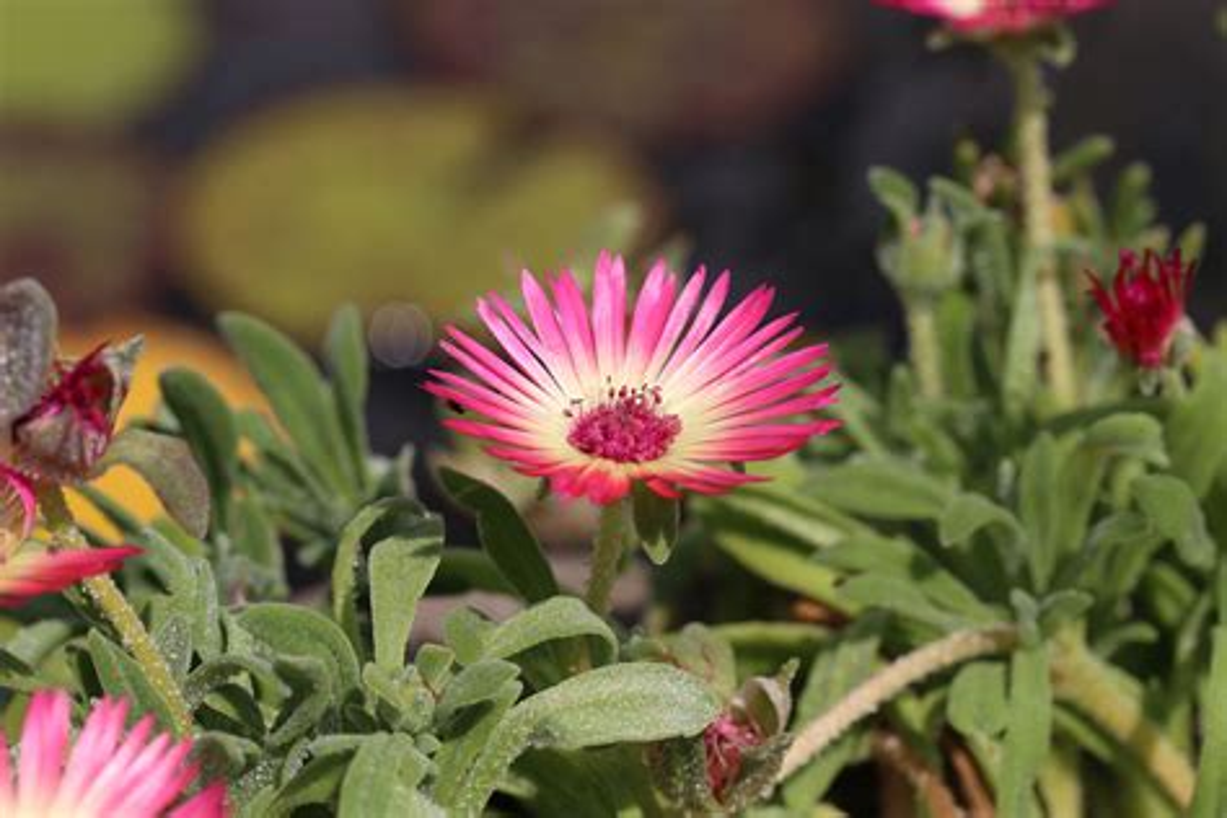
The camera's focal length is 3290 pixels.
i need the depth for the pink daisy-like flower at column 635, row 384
Close to 31.7 centimeters.
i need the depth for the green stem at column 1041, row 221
Close to 38.3 centimeters.
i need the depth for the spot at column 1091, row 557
Close to 34.7 centimeters.
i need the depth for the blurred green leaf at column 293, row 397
Close to 37.2 centimeters.
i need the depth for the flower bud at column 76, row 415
Close to 27.9 centimeters.
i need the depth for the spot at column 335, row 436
Close to 37.4 centimeters.
